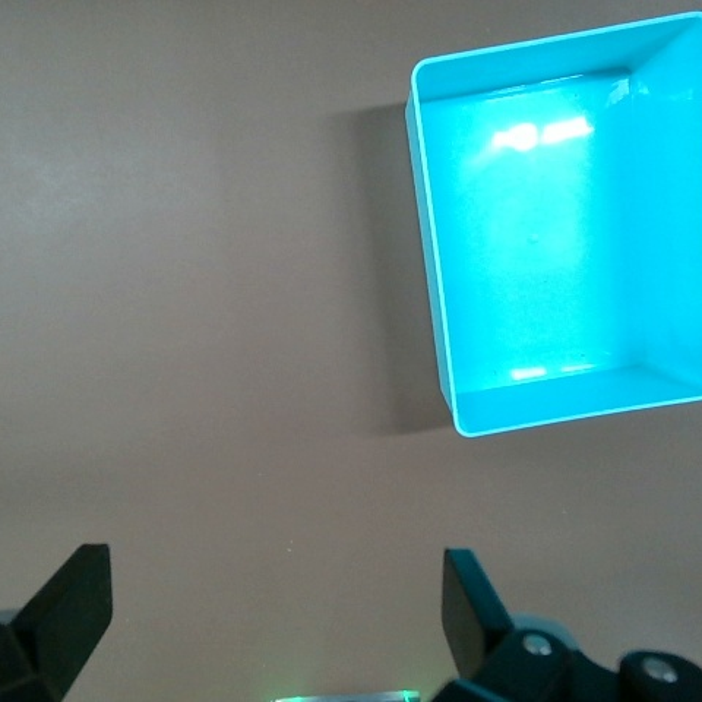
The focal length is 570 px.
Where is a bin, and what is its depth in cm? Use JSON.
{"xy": [581, 391], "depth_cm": 56.2}
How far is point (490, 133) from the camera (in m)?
0.562
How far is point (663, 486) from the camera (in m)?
0.632
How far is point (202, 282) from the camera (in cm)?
58.7
